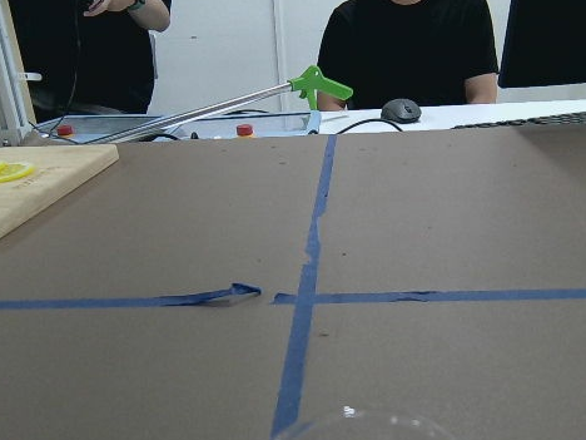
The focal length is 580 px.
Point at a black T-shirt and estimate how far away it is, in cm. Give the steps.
Pixel: (388, 49)
Endpoints: (321, 46), (493, 37)
Size in the image = √((493 − 321)² + (46 − 37)²) = 172 px
True size ≈ 47.0 cm
Depth = focal length × true size ÷ size in the image = 580 × 47.0 ÷ 172 = 158.5 cm
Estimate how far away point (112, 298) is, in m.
0.340
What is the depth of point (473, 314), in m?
0.303
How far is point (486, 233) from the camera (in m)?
0.397
